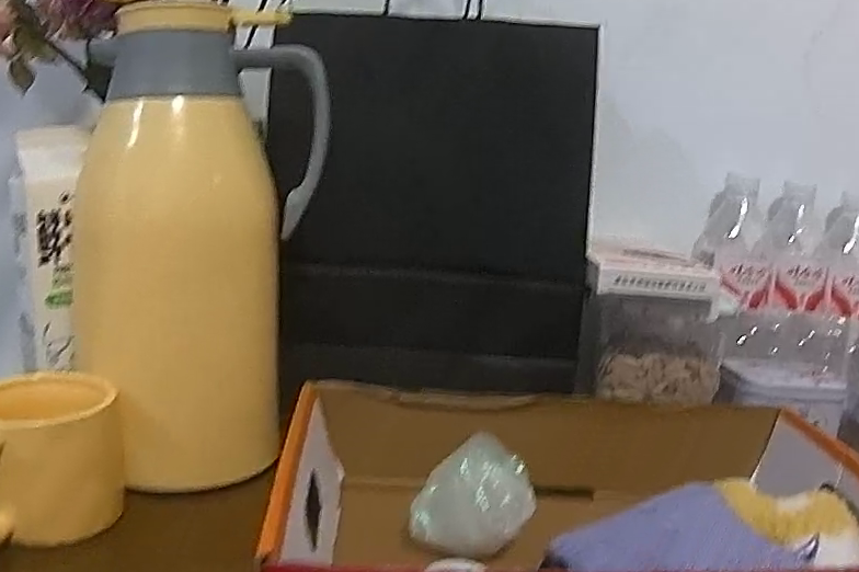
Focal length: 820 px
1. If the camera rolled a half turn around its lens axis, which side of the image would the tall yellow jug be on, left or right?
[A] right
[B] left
[A] right
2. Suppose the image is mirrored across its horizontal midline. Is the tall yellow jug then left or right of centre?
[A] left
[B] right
[A] left
